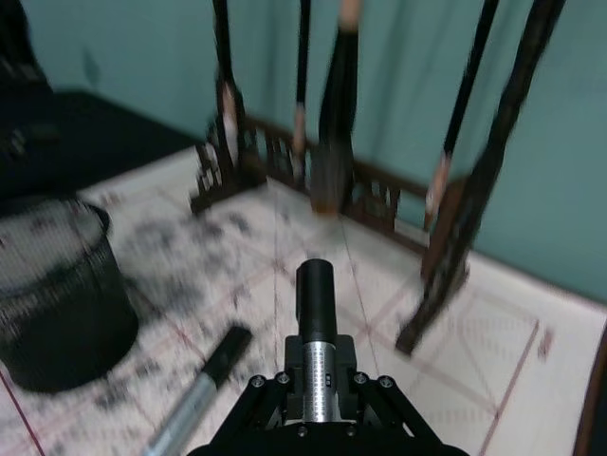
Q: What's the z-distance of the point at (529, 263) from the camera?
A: 16.6 inches
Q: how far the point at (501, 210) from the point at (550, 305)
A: 4.3 inches
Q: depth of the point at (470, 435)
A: 11.2 inches
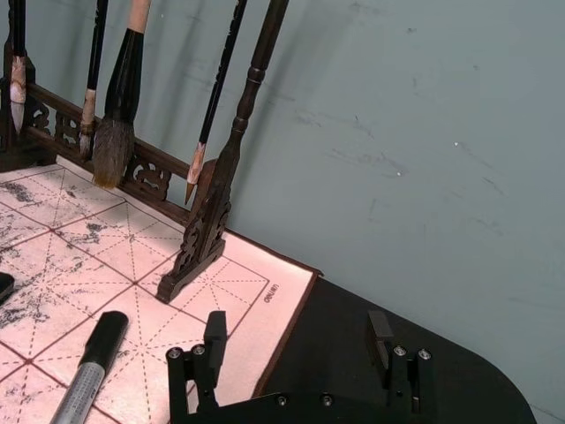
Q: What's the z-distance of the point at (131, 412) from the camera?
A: 8.7 inches
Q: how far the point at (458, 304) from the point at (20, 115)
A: 20.4 inches
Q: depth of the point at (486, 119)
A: 13.2 inches
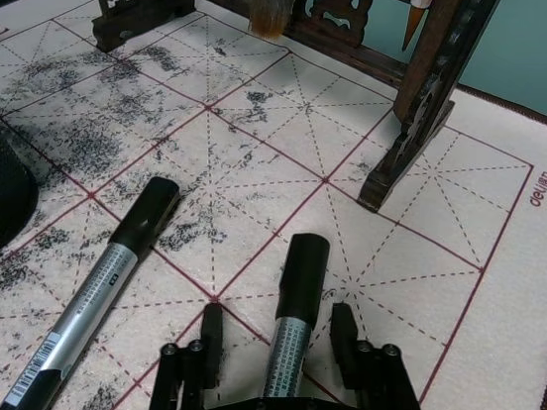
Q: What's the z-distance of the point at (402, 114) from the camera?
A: 8.8 inches
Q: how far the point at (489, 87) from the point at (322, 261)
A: 8.2 inches
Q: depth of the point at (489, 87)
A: 11.6 inches
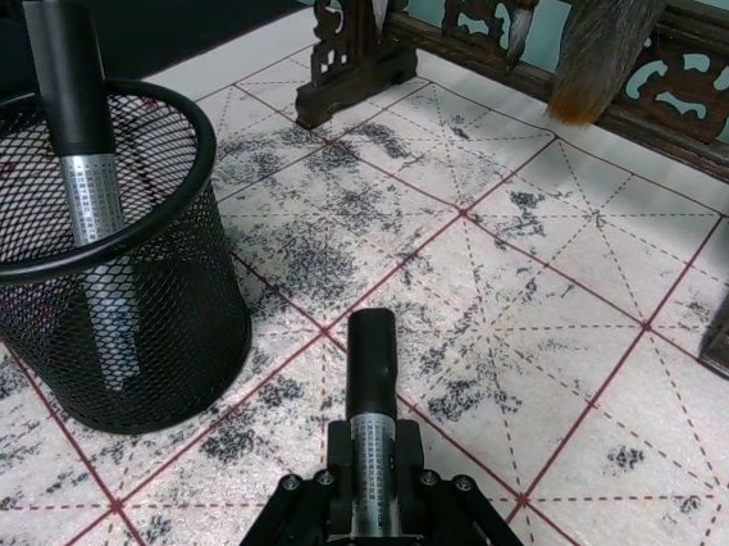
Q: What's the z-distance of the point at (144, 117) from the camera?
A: 6.9 inches
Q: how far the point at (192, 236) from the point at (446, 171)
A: 7.0 inches
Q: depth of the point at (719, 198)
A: 11.0 inches
